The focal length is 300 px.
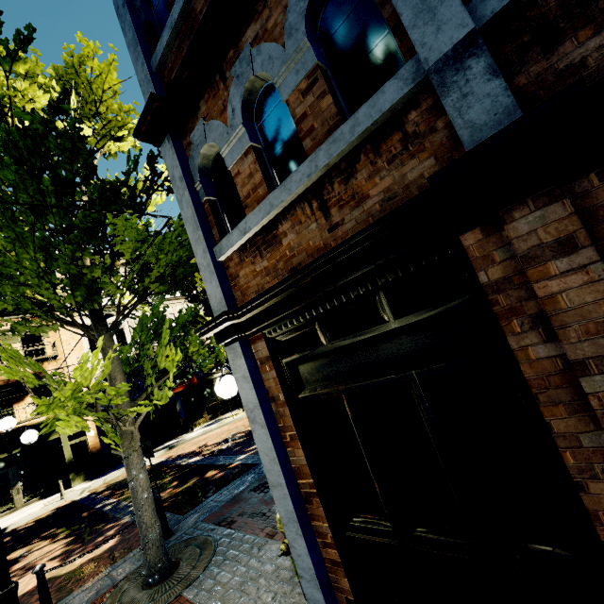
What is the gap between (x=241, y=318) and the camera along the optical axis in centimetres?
334

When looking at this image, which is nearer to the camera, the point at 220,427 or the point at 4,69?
the point at 4,69

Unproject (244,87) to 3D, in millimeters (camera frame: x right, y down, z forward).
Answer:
(-580, -2181, 3068)

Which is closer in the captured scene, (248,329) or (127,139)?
(248,329)

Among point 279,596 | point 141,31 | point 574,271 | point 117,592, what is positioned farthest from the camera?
point 117,592

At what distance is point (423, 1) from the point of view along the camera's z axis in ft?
5.97

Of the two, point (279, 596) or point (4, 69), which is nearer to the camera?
point (279, 596)

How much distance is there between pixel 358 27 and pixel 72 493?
69.5 ft

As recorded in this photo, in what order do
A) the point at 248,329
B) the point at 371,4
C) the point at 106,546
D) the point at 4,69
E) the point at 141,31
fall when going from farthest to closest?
the point at 106,546 → the point at 4,69 → the point at 141,31 → the point at 248,329 → the point at 371,4

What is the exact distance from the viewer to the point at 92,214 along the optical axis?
544cm

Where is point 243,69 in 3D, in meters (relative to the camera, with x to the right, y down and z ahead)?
(-0.58, -2.34, 3.04)

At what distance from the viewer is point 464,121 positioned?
1758 millimetres

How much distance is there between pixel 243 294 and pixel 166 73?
10.5ft

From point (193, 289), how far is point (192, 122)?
19.0 m

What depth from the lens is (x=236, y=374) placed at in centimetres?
357

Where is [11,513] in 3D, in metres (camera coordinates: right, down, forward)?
(-14.56, 10.63, 15.16)

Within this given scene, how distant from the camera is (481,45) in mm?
1662

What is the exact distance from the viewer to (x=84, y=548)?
25.7ft

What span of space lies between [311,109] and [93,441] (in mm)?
21514

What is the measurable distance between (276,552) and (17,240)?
605 cm

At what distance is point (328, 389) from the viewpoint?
305 centimetres

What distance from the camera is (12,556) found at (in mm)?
9359

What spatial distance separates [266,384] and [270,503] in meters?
4.30
